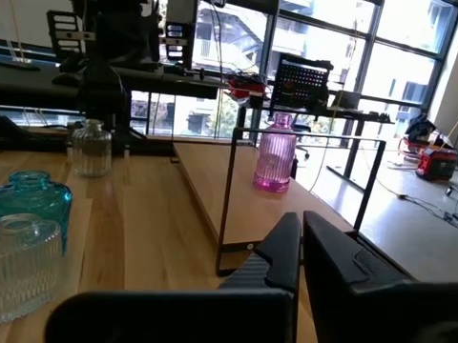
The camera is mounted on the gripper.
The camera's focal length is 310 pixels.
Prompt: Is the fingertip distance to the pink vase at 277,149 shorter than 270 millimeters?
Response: No

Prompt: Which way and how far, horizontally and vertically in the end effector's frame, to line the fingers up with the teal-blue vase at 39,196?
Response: Left by 245 millimeters, then down by 77 millimeters

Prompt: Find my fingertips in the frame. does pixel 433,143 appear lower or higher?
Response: Higher

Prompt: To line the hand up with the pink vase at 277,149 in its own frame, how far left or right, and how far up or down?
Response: Left by 1 millimeter, then down by 87 millimeters

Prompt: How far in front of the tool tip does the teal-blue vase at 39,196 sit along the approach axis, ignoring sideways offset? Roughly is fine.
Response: 185 millimeters

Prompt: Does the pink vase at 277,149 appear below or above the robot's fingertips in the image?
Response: Above

